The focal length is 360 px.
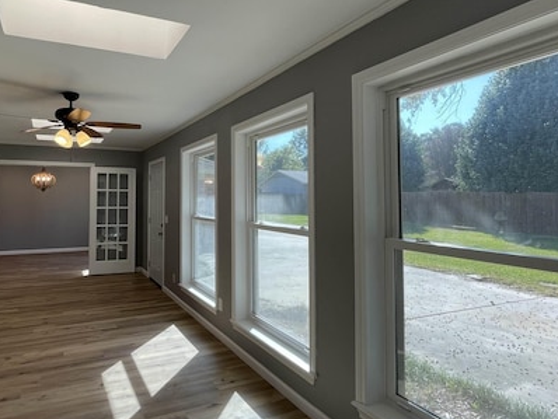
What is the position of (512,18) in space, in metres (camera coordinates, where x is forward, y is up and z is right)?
(1.45, 0.70, 0.82)

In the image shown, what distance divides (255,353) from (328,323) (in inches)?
41.1

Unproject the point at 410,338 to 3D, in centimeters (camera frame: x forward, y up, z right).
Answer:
(208, -66, 64)

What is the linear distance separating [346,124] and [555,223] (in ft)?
3.39

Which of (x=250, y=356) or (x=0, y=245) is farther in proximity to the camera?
(x=0, y=245)

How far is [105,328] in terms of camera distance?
3.77m

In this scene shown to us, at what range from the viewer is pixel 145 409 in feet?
7.84

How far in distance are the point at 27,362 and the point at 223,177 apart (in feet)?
7.92

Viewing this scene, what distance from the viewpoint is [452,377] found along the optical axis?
1900 mm

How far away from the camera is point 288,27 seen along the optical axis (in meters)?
2.05

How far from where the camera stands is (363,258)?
2.07 metres

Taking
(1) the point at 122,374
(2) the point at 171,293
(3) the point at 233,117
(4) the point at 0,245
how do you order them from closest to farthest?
(1) the point at 122,374 < (3) the point at 233,117 < (2) the point at 171,293 < (4) the point at 0,245

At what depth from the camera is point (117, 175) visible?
6.43m

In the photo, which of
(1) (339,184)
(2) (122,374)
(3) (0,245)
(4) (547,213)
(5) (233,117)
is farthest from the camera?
(3) (0,245)

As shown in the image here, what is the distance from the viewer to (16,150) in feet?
18.1

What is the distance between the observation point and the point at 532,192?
1.59 meters

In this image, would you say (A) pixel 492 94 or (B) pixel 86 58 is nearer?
(A) pixel 492 94

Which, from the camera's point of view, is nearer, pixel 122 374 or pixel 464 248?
pixel 464 248

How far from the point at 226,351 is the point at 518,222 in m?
2.65

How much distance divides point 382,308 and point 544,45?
137 cm

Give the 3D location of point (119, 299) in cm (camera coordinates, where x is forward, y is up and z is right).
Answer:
(488, -127, -229)

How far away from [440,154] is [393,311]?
2.79 ft

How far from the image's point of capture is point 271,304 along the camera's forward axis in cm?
322
